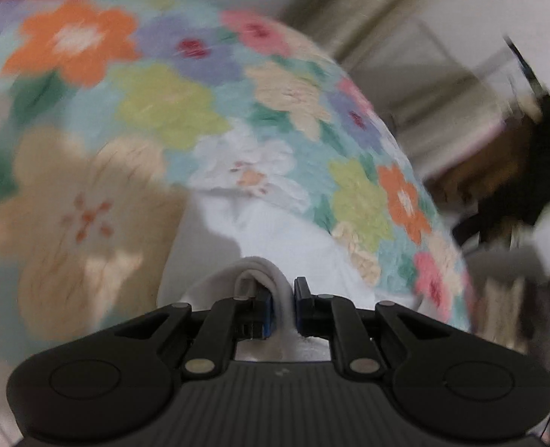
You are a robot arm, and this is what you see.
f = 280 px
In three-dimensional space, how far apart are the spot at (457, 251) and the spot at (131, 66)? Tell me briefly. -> Straight line: 0.779m.
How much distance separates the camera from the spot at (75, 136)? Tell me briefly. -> Roughly 0.169m from the viewpoint.
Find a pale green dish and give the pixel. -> This image doesn't seem to have a pale green dish in it.
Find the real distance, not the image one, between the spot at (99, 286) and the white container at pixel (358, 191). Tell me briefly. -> The camera can't see the white container from here.
